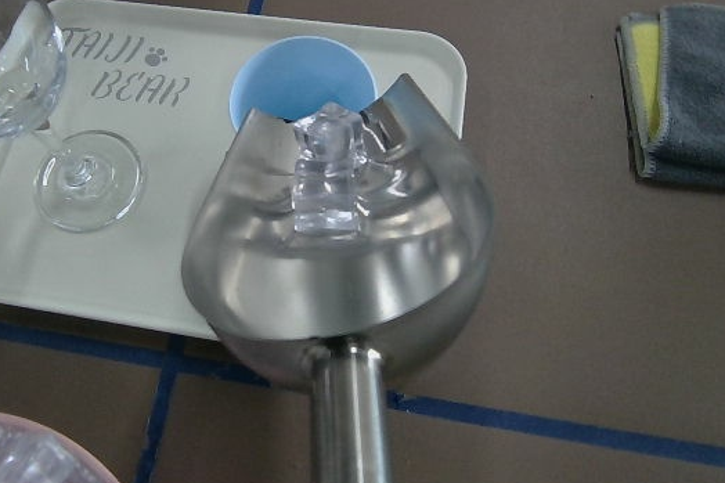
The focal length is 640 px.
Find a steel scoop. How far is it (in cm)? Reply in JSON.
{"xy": [329, 314], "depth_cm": 14.5}
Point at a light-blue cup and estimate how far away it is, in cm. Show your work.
Pixel: (296, 75)
Edges: (233, 88), (368, 67)
Apparent span = √((368 - 233)² + (88 - 67)²) = 137 px
Real span ≈ 7.3 cm
Depth = focal length · real span / apparent span = 640 · 7.3 / 137 = 34.1 cm
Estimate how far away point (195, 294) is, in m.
0.164
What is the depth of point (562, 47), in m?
0.430
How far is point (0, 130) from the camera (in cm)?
28.9
